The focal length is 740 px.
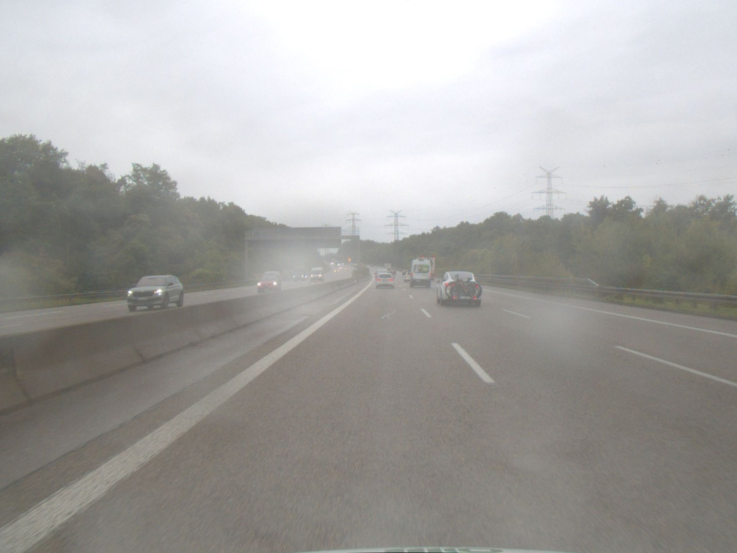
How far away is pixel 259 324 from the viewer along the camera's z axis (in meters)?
22.8

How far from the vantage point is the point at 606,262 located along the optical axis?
56.1 m

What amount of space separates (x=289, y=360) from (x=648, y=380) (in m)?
5.94

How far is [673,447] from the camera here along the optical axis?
261 inches

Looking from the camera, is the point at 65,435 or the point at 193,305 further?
the point at 193,305

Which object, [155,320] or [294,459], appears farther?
[155,320]

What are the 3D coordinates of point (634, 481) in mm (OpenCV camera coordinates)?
(1982, 1454, 5448)

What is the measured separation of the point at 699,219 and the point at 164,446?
44172mm

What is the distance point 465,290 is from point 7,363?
26.1 metres

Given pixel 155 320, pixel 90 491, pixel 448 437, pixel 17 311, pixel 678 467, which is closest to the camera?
pixel 90 491

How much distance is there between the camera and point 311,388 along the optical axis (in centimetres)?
991

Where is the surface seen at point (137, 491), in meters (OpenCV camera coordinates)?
(-1.64, 1.45, 5.36)

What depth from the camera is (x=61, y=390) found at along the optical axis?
9.65 meters

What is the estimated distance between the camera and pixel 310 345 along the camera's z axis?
16.1 m

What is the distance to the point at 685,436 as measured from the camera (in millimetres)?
7000

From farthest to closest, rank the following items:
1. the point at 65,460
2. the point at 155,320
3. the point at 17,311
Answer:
1. the point at 17,311
2. the point at 155,320
3. the point at 65,460

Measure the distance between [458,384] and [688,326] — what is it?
534 inches

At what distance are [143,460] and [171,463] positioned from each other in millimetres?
248

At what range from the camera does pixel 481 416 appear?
26.2 ft

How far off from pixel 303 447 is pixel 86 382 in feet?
16.8

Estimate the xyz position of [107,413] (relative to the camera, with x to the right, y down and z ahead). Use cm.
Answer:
(-287, 144, 837)

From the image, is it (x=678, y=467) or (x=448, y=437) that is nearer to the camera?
(x=678, y=467)

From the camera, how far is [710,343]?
16.1m
